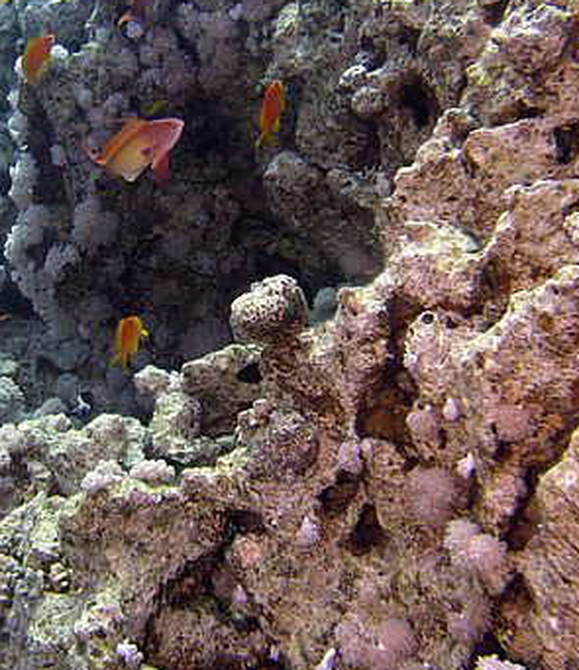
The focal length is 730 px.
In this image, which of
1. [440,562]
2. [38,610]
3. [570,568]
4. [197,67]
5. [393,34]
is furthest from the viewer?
[197,67]

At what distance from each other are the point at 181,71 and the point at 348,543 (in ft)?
9.78

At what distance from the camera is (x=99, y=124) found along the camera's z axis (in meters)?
4.08

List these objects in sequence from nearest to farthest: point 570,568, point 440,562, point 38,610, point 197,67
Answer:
point 570,568 → point 440,562 → point 38,610 → point 197,67

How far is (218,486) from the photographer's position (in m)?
2.35

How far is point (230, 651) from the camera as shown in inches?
91.6

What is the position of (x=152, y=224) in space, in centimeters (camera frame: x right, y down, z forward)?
(-85, -68, 438)

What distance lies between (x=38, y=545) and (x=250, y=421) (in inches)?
34.7

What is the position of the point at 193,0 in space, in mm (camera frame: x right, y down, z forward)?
(-561, -1951, 4089)

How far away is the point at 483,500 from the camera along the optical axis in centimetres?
195

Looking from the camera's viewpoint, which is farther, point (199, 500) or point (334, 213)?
point (334, 213)

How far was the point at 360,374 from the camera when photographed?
2211mm

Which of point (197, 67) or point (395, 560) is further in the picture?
point (197, 67)

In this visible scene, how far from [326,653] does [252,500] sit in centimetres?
47

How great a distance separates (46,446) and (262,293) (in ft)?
4.26

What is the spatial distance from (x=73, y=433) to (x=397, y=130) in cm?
197

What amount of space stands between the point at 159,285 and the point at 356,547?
106 inches

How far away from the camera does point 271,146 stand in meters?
4.04

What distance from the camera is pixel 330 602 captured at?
2.20m

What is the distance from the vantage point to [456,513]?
2.04 meters

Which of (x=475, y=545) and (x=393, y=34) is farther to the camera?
(x=393, y=34)

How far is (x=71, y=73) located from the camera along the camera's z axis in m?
4.07

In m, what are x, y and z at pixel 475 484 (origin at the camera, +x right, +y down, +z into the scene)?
(0.48, 0.38, 1.99)
